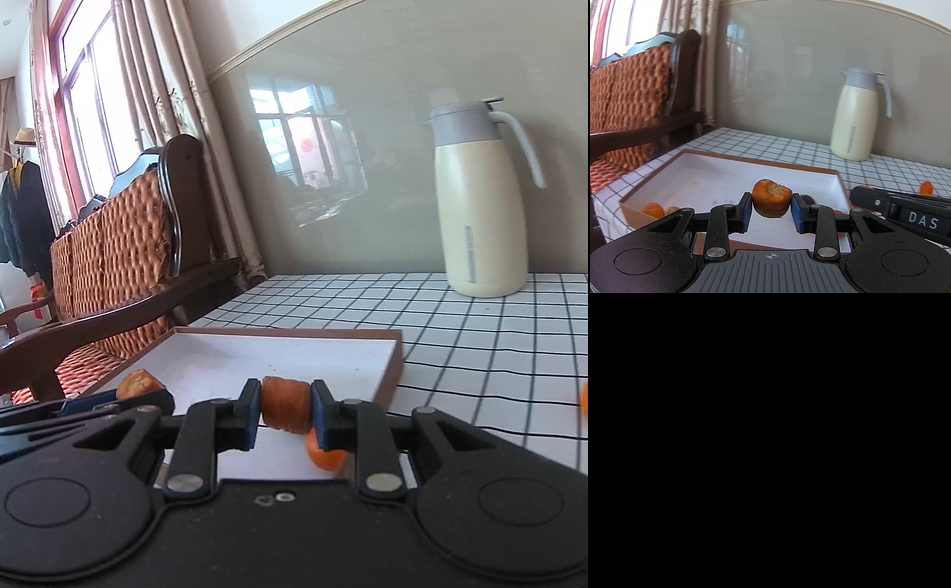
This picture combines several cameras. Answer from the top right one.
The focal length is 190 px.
The 3D distance between the carrot chunk near [772, 200] and the cream thermos jug near [856, 115] comes to 17.6 inches.
Of the white tray near [701, 177] and the cream thermos jug near [856, 115], the one with the larger depth is the cream thermos jug.
Along the camera's viewing axis, the surface at [792, 84] is 26.0 inches out.
Relative to the camera, the surface at [789, 88] sits at a depth of 26.3 inches.
As for the surface at [866, 141] and the carrot chunk near [772, 200], the farther away is the surface at [866, 141].
